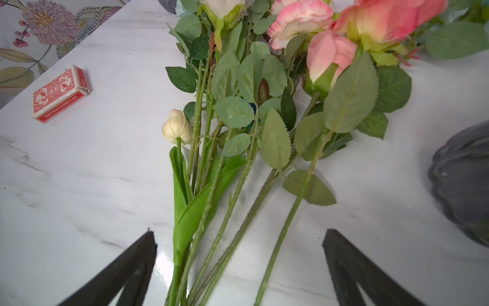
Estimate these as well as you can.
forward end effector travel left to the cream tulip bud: 13 centimetres
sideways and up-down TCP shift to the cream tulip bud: left: 8 centimetres; up: 2 centimetres
